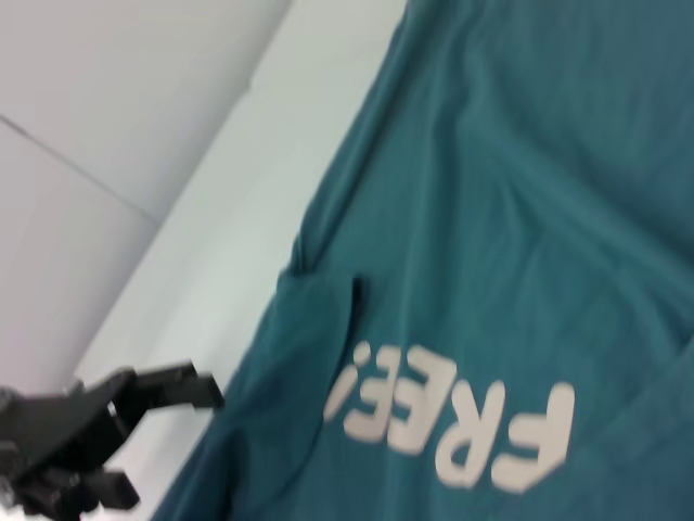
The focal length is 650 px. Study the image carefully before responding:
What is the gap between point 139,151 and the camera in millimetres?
871

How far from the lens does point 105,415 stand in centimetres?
44.0

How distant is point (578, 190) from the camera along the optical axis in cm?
35.2

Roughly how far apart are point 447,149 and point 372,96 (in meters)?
0.14

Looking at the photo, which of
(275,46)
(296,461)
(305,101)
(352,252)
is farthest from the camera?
(275,46)

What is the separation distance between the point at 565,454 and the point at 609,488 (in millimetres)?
26

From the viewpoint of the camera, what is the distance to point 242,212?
69.3 cm

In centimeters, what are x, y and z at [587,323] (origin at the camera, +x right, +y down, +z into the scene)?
(10.7, 2.7, 30.3)

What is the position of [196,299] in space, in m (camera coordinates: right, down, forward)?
(-0.156, 0.035, 0.660)

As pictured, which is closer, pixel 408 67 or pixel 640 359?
pixel 640 359

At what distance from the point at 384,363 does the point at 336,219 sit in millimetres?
168

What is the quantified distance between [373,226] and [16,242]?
0.52m

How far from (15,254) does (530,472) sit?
70.9 cm

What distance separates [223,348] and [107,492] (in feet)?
0.59

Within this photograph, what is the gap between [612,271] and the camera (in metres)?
0.31

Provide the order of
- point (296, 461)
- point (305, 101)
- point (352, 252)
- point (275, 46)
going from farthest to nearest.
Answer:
point (275, 46), point (305, 101), point (352, 252), point (296, 461)

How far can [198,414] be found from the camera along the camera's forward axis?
0.54 m

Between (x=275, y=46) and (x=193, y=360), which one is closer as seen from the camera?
(x=193, y=360)

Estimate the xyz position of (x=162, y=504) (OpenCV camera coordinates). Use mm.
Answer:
(-127, 159, 440)

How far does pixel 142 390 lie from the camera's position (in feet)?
1.54

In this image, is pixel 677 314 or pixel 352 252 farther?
pixel 352 252

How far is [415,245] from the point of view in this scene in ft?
1.39

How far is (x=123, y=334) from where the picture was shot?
755 millimetres
